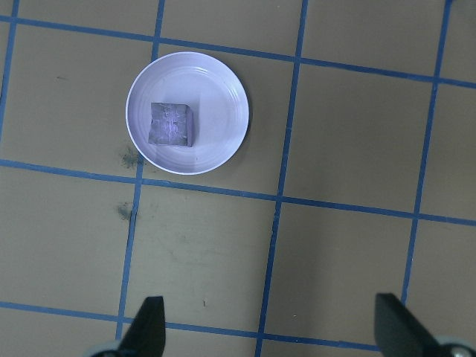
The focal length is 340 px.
Question: I'm curious how wide the purple block located at (172,125) is. Give it in inches. Just the number.
Answer: 2.5

Question: Guess how far the purple block located at (172,125) is from the lens. Give it in inches. Just the number.
Answer: 20.5

